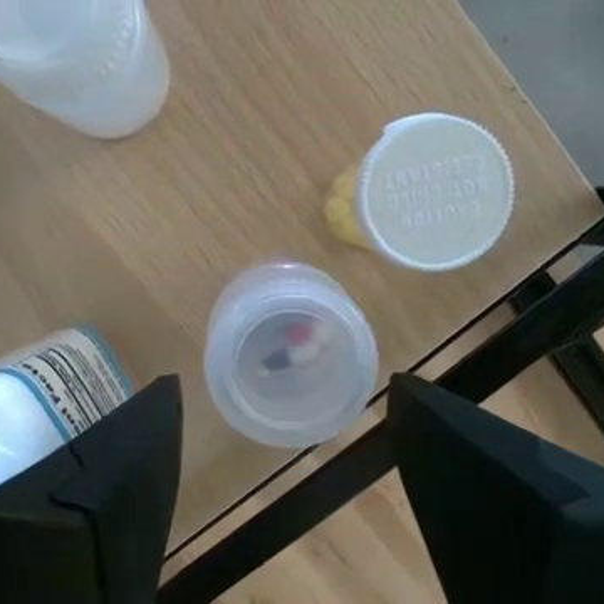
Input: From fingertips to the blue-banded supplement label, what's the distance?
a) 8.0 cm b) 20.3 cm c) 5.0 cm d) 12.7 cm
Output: c
